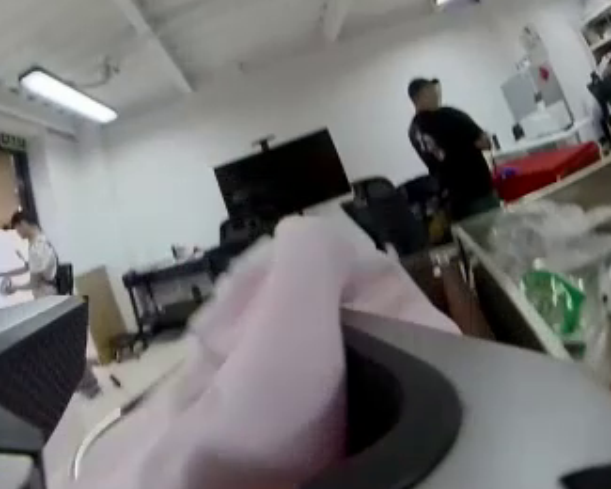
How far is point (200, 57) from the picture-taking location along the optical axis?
238.7 cm

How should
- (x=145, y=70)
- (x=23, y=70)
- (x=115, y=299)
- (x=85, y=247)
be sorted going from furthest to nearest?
(x=115, y=299) > (x=85, y=247) > (x=145, y=70) > (x=23, y=70)

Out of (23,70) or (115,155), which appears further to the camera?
(115,155)

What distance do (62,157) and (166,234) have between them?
1576mm

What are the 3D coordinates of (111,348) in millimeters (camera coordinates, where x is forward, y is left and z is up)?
(2759, 2036, -1332)

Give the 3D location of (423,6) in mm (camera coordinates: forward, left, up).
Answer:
(3146, -1915, 2984)

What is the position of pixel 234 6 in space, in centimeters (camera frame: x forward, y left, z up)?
(183.6, 46.5, 202.1)

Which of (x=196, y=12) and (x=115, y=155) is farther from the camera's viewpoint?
(x=115, y=155)

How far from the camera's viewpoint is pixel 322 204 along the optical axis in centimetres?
295.6

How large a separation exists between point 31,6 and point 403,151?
3.95 m

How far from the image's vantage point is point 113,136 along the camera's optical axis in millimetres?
2762

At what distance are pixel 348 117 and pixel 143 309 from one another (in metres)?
3.47

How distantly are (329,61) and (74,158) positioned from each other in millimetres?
3431

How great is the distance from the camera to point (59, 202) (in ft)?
7.19

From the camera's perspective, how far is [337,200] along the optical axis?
2970 millimetres

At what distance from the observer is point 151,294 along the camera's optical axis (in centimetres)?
324.3

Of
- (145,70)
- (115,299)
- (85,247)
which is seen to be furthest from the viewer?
(115,299)

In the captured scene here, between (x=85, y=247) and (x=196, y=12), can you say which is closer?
(x=196, y=12)

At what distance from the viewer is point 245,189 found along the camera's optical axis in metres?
2.80

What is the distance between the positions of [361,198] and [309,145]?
1125mm

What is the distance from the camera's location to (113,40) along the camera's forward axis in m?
1.51

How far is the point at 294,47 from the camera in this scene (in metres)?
2.97

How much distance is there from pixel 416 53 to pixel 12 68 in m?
4.55
